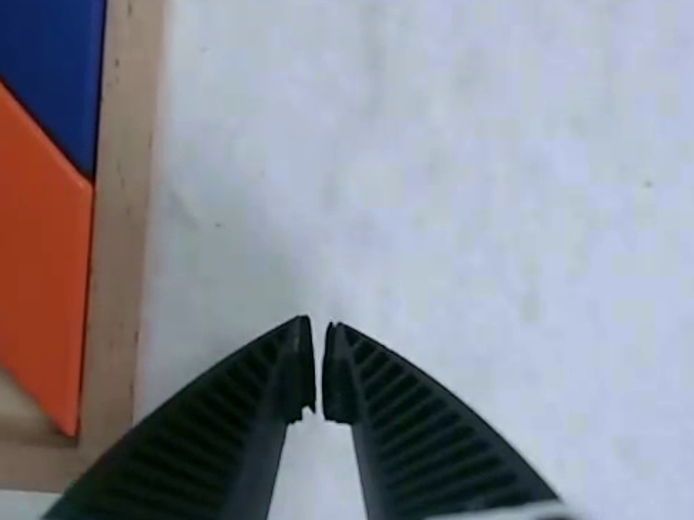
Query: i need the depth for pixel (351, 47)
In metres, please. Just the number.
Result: 0.127
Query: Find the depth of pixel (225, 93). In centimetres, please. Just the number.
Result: 12.6
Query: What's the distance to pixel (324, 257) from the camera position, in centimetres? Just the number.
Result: 13.2
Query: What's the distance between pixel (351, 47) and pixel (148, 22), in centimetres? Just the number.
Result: 3.8
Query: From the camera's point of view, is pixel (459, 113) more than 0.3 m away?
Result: No
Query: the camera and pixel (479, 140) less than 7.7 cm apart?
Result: No
